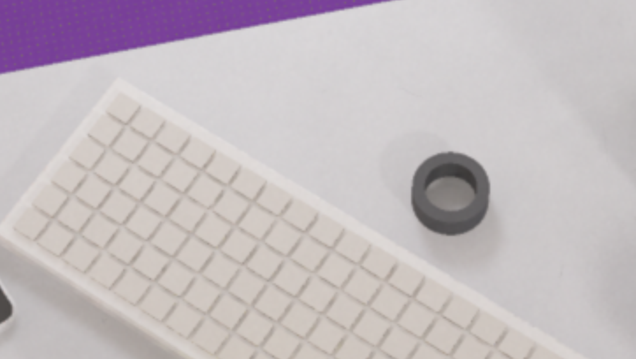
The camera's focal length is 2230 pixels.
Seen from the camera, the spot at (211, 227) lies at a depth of 4.4 ft.
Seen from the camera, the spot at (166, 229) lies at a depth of 4.4 ft.
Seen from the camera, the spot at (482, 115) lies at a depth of 4.6 ft.
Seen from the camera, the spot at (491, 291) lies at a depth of 4.4 ft.
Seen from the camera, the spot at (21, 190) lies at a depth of 4.5 ft.
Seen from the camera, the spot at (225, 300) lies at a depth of 4.4 ft.
